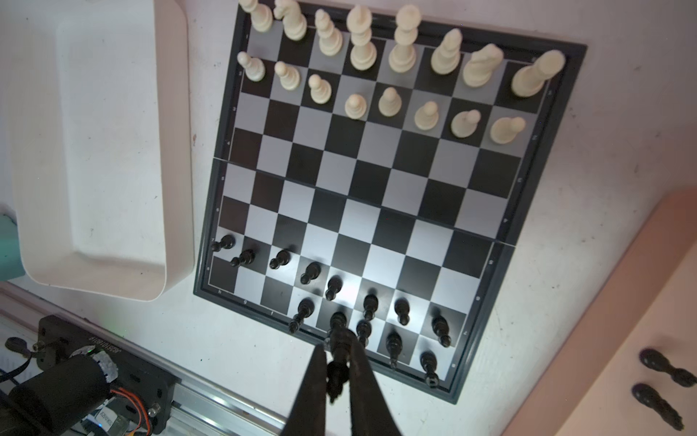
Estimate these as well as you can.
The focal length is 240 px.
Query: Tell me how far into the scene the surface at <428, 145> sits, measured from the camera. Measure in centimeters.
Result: 17.8 centimeters, roughly.
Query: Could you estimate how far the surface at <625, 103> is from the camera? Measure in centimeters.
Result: Maybe 16.7 centimeters.
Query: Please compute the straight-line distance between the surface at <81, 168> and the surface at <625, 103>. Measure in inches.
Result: Just about 19.7 inches.
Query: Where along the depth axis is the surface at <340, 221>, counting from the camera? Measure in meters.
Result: About 0.198 meters.
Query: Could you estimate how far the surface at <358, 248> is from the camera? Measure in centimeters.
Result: 19.7 centimeters or so.
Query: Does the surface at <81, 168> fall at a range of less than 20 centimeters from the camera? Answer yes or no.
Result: no
